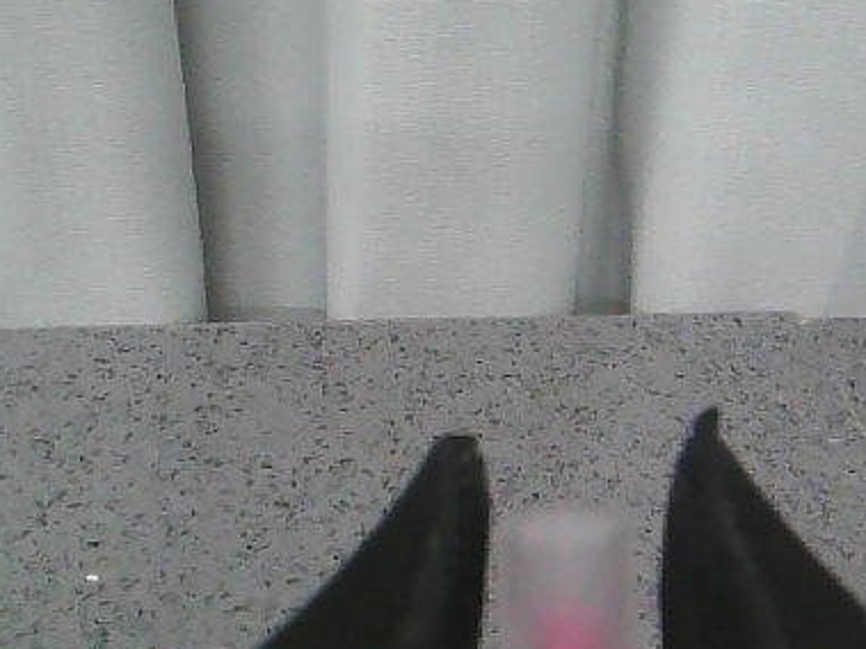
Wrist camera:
- How distant is the pink pen from the gripper fingertips?
(A) 44.2 cm (B) 21.4 cm
- (B)
